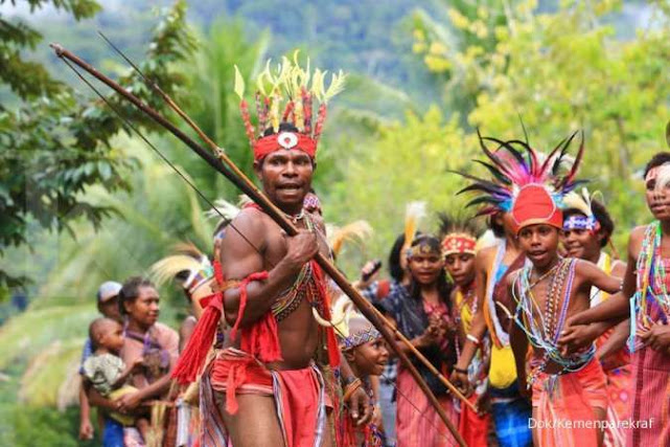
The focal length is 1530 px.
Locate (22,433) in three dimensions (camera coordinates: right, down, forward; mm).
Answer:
(-4315, 2901, 21156)

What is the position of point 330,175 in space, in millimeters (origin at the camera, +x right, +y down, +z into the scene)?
(-97, -1115, 35531)

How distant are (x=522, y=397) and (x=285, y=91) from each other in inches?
127

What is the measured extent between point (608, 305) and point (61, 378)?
1659 centimetres

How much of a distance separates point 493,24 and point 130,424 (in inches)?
1251

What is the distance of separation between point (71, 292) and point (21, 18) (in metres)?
13.1

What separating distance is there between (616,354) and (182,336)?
3.30 metres

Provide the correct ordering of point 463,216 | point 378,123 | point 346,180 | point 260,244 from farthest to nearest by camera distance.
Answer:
point 378,123, point 346,180, point 463,216, point 260,244

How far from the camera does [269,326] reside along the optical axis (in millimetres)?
7859

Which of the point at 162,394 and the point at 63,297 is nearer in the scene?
the point at 162,394

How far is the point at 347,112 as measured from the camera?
42875mm

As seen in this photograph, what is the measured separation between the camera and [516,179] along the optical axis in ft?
32.5

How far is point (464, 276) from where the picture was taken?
11914mm

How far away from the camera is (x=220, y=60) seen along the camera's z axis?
3170 cm

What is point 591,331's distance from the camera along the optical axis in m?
8.86

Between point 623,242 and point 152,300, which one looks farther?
point 623,242

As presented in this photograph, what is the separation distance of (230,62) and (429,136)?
174 inches

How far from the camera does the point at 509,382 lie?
10.6 m

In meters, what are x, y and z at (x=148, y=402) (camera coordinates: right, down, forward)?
(-1.48, 1.42, 12.20)

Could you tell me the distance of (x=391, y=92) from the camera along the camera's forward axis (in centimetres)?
4672

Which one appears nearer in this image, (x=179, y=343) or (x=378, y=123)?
(x=179, y=343)

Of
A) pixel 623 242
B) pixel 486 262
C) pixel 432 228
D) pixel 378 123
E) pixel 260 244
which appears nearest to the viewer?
pixel 260 244

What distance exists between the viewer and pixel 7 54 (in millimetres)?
14250
